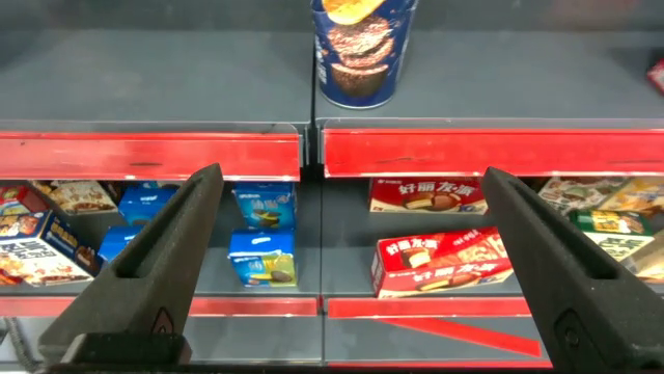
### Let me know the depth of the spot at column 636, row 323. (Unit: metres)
around 0.067 m

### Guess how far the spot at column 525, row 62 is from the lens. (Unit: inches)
around 13.5 in

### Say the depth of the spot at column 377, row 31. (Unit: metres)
around 0.256 m

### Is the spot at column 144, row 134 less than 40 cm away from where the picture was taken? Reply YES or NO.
YES

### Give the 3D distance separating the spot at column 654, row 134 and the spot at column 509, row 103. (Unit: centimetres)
around 12.6 cm

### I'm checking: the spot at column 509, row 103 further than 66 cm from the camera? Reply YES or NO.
NO

